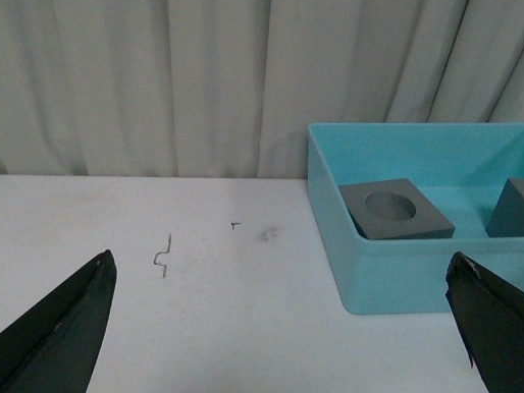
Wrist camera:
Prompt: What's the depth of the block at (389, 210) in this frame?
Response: ~42.4cm

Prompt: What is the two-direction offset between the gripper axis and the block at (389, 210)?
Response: Right 15.2cm; down 17.9cm

